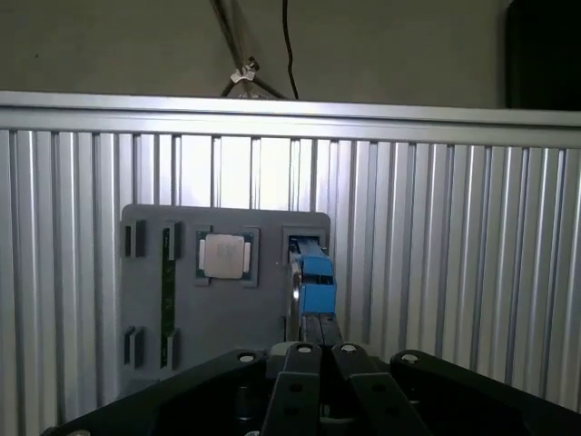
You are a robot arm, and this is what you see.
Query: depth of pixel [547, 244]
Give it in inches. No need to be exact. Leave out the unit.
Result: 15
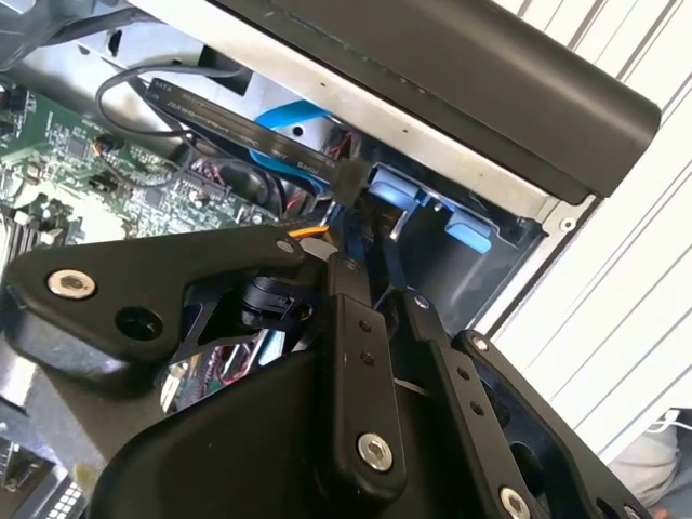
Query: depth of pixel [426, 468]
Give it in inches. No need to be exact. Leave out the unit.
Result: 3
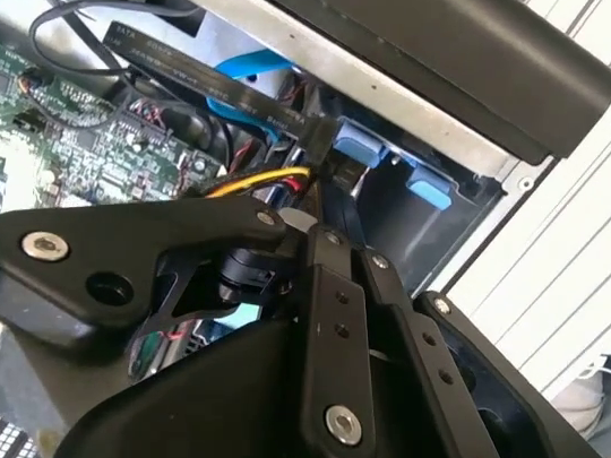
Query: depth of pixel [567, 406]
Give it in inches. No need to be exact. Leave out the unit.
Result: 27
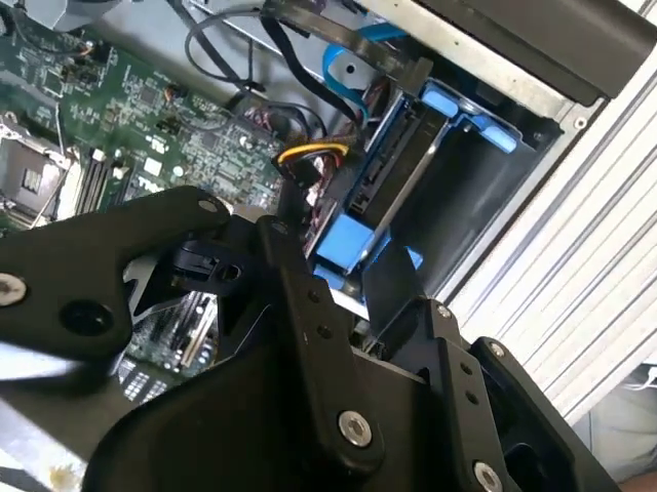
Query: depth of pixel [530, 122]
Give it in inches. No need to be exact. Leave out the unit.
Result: 7
